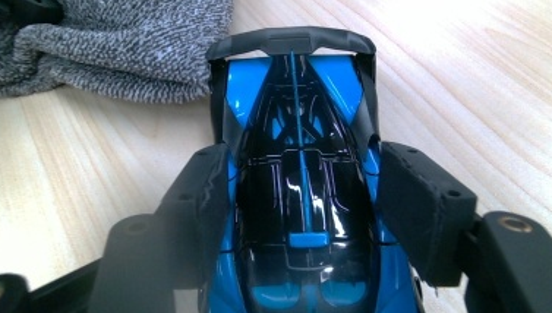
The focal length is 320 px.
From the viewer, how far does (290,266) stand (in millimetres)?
90

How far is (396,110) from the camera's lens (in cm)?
15.2

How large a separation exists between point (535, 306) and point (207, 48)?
130mm

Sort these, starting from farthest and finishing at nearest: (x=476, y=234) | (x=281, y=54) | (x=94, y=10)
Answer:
(x=94, y=10)
(x=281, y=54)
(x=476, y=234)

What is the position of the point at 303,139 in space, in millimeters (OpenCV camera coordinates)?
(9, -6, 108)

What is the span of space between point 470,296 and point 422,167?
2.8cm

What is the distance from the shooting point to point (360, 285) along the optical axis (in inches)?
3.48

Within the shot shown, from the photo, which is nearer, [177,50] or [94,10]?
[177,50]

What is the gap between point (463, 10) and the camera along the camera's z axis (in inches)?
7.27

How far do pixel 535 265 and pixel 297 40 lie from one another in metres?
0.11

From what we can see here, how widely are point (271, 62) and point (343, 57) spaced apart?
28 millimetres

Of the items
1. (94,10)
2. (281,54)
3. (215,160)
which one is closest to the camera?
(215,160)

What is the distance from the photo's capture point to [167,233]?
63 mm

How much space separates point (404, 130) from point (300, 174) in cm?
7.2

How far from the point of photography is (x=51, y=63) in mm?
151

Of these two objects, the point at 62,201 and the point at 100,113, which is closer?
the point at 62,201

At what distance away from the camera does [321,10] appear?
0.19 meters

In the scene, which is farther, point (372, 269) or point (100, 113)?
point (100, 113)

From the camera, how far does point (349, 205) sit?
0.09m

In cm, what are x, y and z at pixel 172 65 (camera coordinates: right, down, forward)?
(-4.2, -3.7, 12.8)

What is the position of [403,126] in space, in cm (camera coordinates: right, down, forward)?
(5.9, -1.4, 14.8)

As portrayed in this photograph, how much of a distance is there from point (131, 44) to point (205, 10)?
37mm

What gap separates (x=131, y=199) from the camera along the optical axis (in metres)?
0.13
